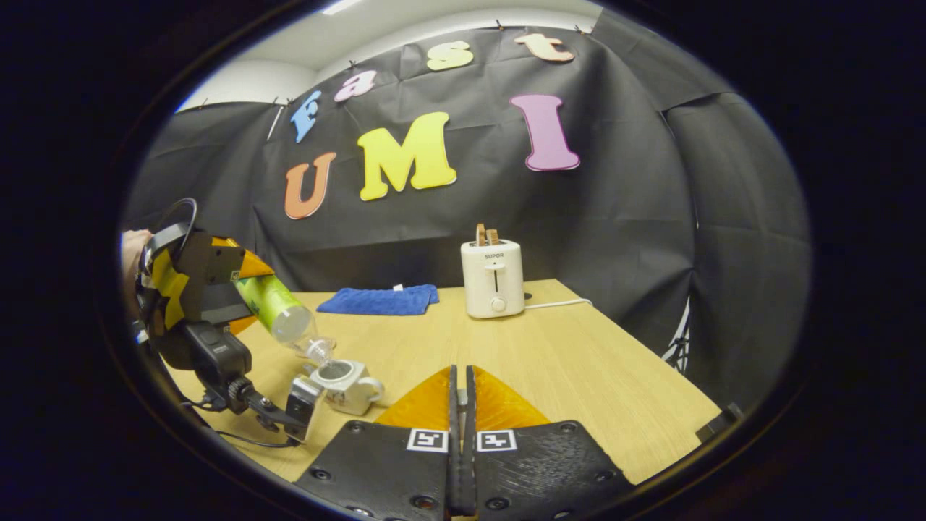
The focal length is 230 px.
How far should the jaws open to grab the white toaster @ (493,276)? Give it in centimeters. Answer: 11.6 centimeters
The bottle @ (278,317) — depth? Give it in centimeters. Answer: 17.5 centimeters
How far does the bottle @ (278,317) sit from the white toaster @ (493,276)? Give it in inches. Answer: 14.4 inches
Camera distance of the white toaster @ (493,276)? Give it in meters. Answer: 0.439 meters
